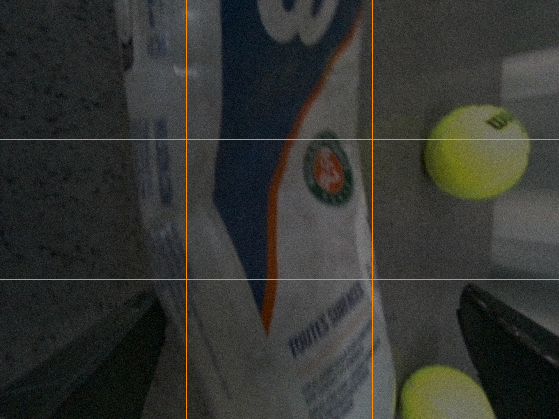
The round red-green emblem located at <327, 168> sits 12 centimeters from the camera.
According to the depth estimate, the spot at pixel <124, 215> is 12 centimeters from the camera.
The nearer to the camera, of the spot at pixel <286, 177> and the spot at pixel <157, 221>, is the spot at pixel <157, 221>.
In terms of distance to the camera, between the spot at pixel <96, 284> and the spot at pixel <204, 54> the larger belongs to the spot at pixel <96, 284>.
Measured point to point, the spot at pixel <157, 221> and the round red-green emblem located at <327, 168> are 6 centimeters apart.
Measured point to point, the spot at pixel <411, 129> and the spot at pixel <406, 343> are 17 centimeters apart.
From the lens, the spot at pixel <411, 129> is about 26 centimeters away.
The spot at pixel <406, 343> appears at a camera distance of 27 centimeters.
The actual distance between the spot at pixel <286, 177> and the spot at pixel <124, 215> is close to 6 centimeters.
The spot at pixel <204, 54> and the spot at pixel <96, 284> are 8 centimeters apart.
